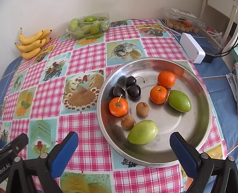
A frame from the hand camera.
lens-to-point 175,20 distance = 0.391 m.
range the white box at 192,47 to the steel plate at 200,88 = 0.150 m.
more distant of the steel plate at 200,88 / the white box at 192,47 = The white box.
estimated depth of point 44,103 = 0.266 m.
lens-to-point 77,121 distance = 0.229 m.
